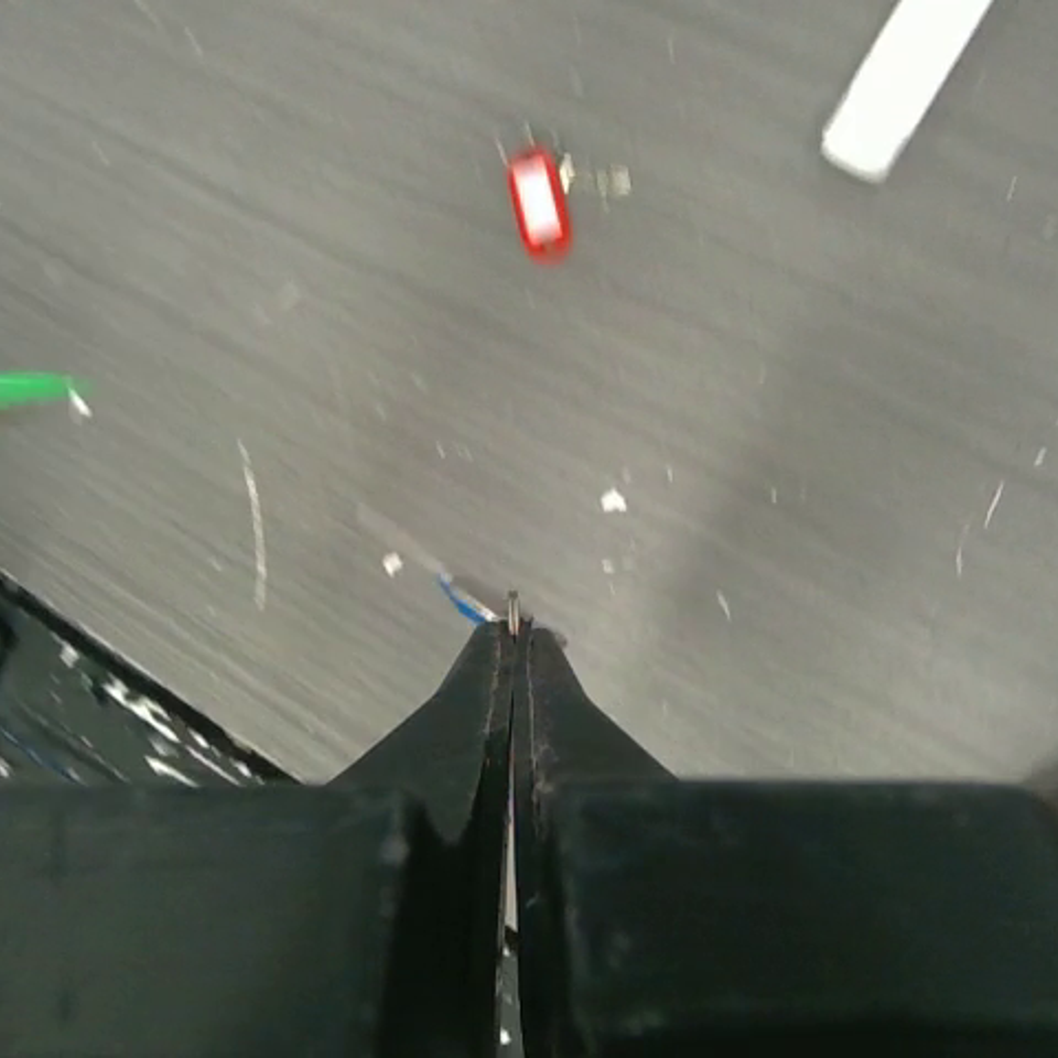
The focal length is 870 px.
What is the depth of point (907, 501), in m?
0.352
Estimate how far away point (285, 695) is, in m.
0.417
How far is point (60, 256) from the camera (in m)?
0.443
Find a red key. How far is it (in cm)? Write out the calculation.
Pixel: (538, 199)
Edges: (530, 145), (549, 260)
Size in the image = √((549 − 530)² + (260 − 145)²) = 117 px
Physical size ≈ 5.2 cm
Distance from the camera = focal length × physical size / size in the image = 870 × 5.2 / 117 = 38.7 cm
